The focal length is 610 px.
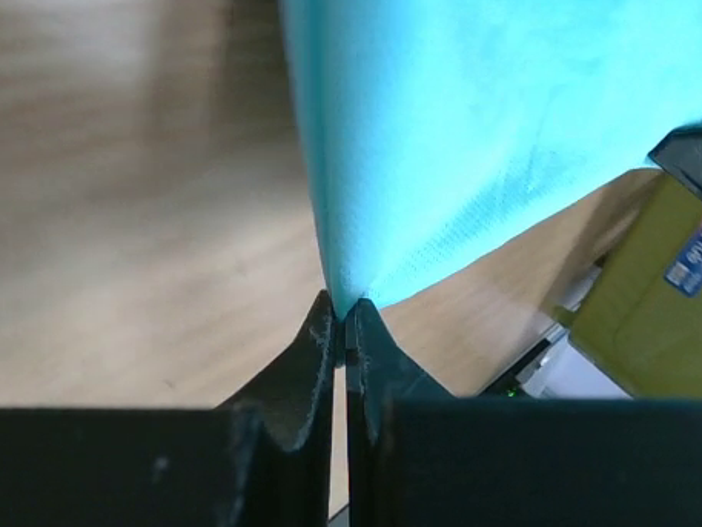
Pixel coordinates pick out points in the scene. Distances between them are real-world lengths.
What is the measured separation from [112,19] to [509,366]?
59.6cm

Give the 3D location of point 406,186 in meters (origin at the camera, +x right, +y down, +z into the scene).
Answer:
(0.014, -0.020, 0.152)

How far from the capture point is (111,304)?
148 millimetres

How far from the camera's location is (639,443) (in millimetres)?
33

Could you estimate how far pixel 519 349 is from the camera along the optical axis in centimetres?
62.5

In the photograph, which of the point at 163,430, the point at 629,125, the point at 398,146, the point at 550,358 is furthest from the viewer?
the point at 550,358

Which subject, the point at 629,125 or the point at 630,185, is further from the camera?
the point at 630,185

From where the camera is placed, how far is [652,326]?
0.54 meters

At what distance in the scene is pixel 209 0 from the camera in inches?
4.50

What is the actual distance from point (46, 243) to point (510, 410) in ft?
0.38

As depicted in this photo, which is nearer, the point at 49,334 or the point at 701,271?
the point at 49,334

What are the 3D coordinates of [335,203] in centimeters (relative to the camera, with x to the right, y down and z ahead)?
(-0.4, -1.4, 14.0)

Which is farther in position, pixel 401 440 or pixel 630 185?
pixel 630 185

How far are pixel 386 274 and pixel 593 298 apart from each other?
48.2 centimetres

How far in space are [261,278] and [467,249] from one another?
65 millimetres

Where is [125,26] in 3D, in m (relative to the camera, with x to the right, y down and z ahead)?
(-0.040, -0.042, 0.106)

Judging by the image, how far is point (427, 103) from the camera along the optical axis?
150 mm

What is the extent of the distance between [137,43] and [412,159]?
71 millimetres

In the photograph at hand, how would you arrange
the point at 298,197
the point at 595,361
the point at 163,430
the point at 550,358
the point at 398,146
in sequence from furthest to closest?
1. the point at 550,358
2. the point at 595,361
3. the point at 298,197
4. the point at 398,146
5. the point at 163,430

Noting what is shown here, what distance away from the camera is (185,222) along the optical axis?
148mm

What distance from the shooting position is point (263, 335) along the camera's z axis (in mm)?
213

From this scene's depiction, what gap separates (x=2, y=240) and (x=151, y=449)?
10.1cm

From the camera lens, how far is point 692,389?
520 mm
